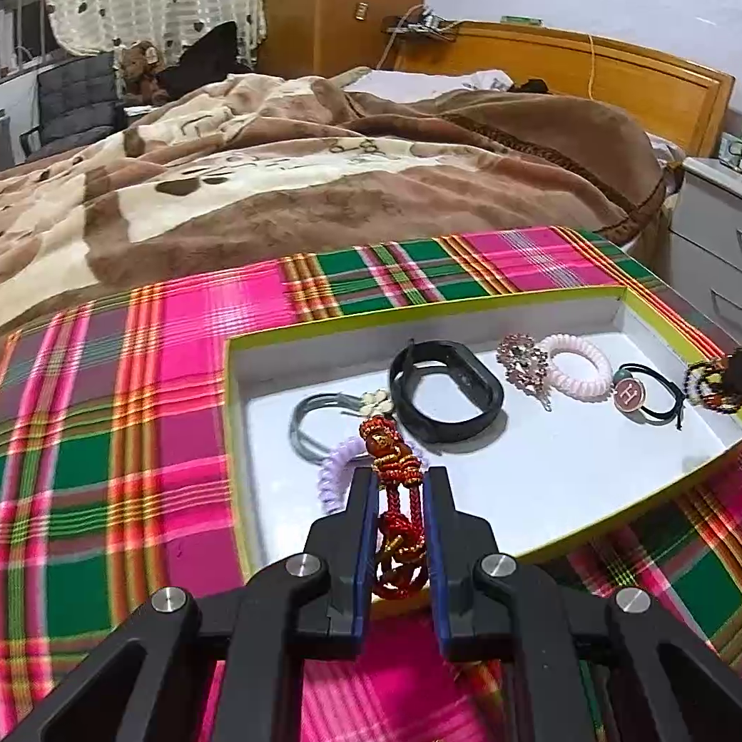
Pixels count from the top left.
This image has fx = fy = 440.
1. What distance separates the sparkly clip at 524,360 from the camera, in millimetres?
The depth is 264 millimetres.
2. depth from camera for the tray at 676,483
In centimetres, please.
It's 16.9 centimetres away.
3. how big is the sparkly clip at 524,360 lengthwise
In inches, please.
1.7 inches.
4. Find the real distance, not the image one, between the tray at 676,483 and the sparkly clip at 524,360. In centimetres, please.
12.2 centimetres or so.
